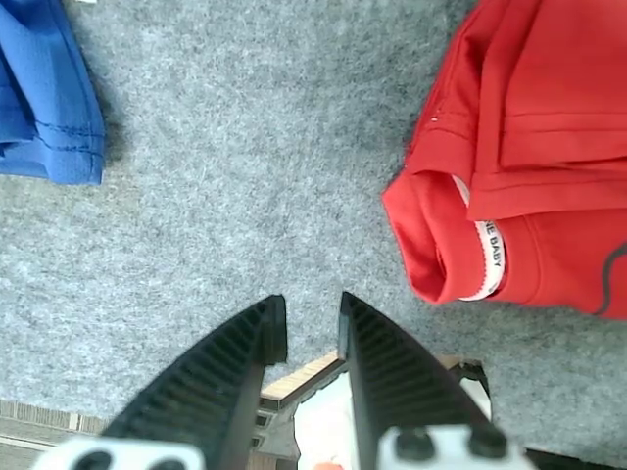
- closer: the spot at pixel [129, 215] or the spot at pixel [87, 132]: The spot at pixel [87, 132]
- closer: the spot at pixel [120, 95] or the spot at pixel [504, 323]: The spot at pixel [120, 95]
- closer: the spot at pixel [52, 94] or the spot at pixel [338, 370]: The spot at pixel [52, 94]
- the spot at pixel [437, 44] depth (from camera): 5 in
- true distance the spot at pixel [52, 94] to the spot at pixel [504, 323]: 7 in
